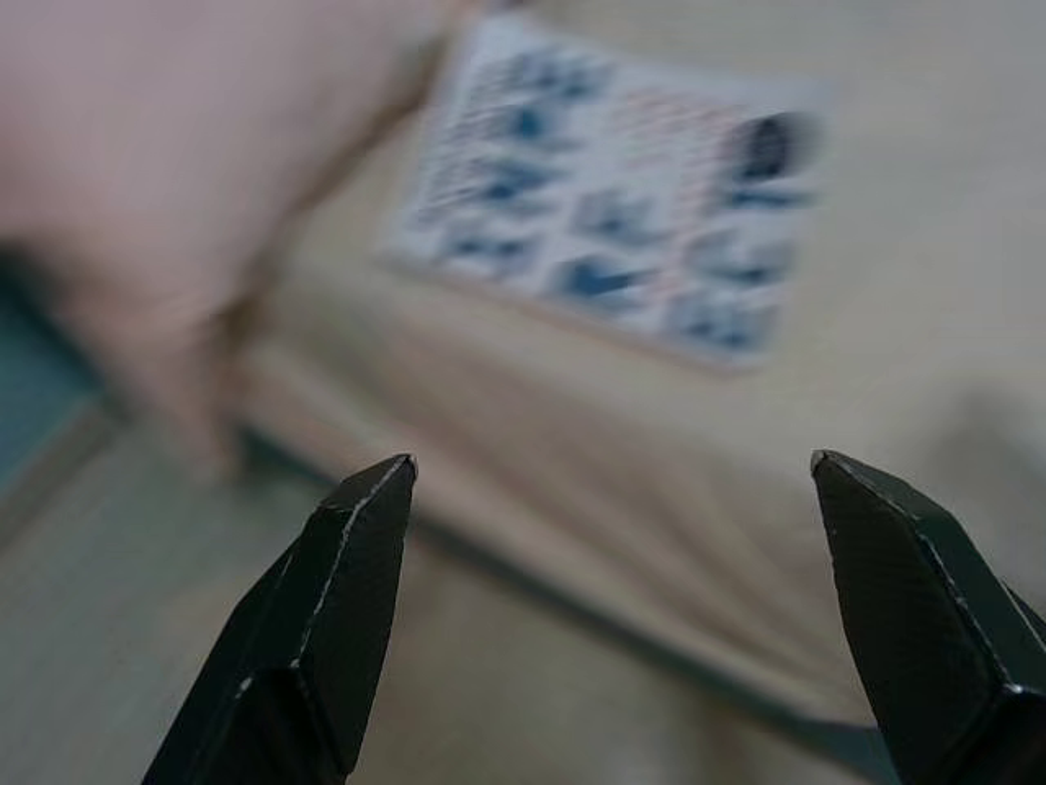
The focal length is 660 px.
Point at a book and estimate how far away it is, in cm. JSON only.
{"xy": [612, 203], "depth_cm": 35.5}
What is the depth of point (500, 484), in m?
0.42
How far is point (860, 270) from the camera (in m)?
0.37
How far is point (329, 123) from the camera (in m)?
0.33
